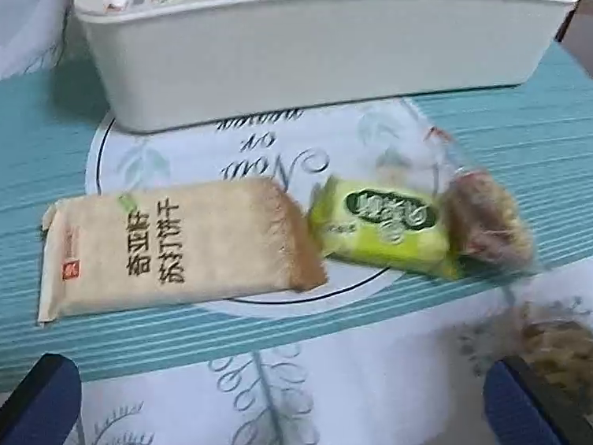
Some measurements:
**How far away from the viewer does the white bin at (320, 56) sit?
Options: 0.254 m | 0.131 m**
0.254 m

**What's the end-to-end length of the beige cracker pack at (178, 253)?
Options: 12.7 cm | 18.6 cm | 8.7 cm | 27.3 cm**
12.7 cm

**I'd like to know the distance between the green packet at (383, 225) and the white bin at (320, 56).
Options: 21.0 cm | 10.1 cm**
10.1 cm

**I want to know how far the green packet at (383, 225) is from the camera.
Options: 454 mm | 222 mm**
222 mm

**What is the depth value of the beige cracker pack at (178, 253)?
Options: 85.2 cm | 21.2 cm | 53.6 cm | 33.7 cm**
21.2 cm

